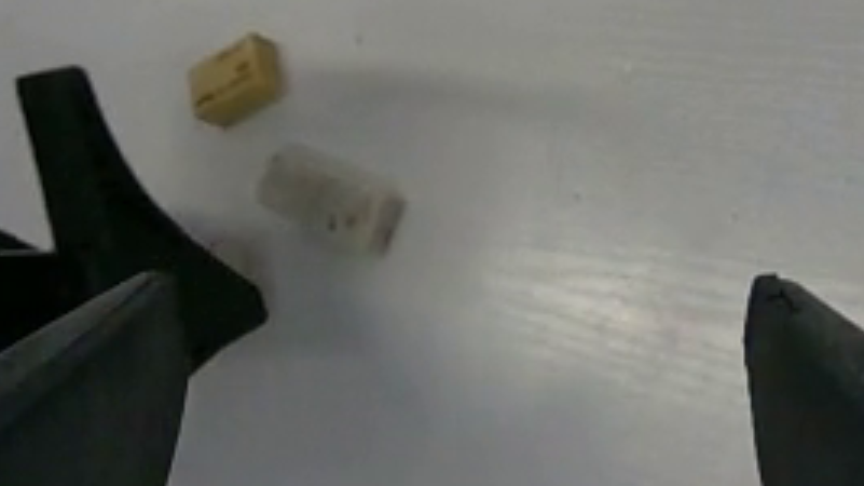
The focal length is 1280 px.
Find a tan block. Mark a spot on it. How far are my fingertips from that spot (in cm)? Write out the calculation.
Where the fingertips would meet: at (460, 307), depth ≈ 14.9 cm
Tan block: at (234, 76), depth ≈ 45.5 cm
Ahead = object depth − fingertip depth = 45.5 − 14.9 = 30.6 cm
Right of the fingertips ≈ -9.3 cm
Down from the fingertips ≈ -4.3 cm
Total distance = √(ahead² + right² + down²) = √(30.6² + (-9.3)² + (-4.3)²) = 32.3 cm
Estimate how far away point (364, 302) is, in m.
0.413
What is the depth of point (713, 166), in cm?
36.0
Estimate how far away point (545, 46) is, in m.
0.403
